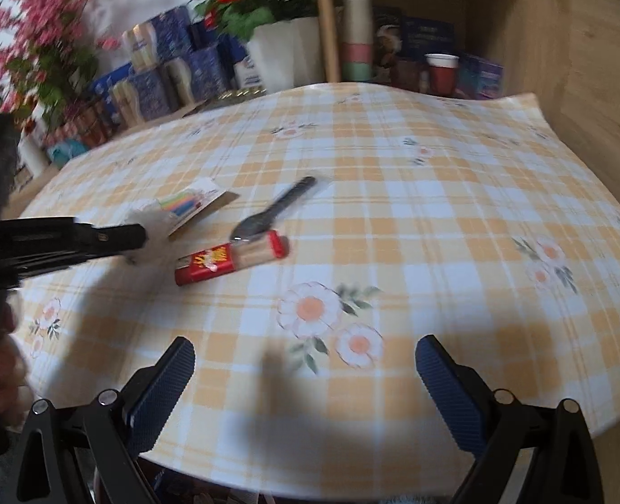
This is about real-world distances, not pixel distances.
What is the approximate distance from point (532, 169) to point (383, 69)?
0.500 meters

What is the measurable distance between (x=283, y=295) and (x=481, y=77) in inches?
26.56

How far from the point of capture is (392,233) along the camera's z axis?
0.674 feet

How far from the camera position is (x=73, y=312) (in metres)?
0.184

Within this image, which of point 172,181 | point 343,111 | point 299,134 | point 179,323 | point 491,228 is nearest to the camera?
point 179,323

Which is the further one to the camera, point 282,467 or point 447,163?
point 447,163

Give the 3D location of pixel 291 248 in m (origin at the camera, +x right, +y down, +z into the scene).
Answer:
(-0.014, -0.003, 0.206)

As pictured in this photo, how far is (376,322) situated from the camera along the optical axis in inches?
6.22

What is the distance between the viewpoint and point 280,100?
472mm

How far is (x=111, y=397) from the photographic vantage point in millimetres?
60

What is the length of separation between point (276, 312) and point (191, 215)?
0.136 m

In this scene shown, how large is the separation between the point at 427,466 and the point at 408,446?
0.051ft

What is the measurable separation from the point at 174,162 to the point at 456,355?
39.2 cm

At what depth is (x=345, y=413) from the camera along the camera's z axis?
0.406 feet

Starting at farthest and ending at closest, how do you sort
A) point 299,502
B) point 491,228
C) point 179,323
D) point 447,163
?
1. point 447,163
2. point 491,228
3. point 179,323
4. point 299,502

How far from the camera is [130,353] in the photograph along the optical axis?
0.155 meters

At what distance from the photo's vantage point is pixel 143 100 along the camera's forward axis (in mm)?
638

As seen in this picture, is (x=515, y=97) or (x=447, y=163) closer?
(x=447, y=163)

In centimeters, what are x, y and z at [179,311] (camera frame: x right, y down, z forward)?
(-9.1, 4.1, 17.7)

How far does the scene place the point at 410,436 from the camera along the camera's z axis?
11.0 centimetres

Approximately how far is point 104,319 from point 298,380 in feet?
0.545

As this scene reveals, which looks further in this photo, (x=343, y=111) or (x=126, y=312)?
(x=343, y=111)

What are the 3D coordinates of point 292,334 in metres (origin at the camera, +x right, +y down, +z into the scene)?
(-0.010, 0.048, 0.159)
